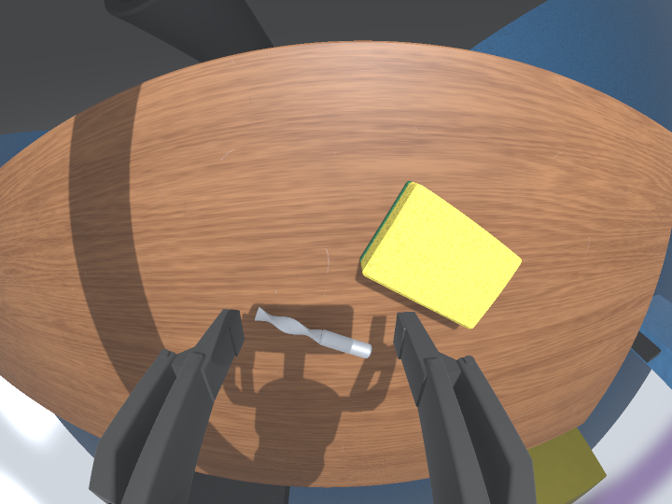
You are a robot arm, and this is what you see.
[INFO] depth to the sponge at pixel (438, 257): 15.6 cm.
[INFO] the sponge at pixel (438, 257) to the surface at (615, 215) dist: 21.7 cm.
[INFO] depth of the surface at (266, 285): 19.0 cm.
[INFO] the surface at (539, 231) distance from lens: 17.5 cm.
[INFO] the surface at (388, 193) or the surface at (175, 307) farther away: The surface at (175, 307).
[INFO] more distant of the surface at (544, 413) / the surface at (615, 215): The surface at (544, 413).
[INFO] range to the surface at (130, 291): 19.4 cm.
[INFO] Distance (the surface at (544, 413), the surface at (539, 231)): 30.0 cm.
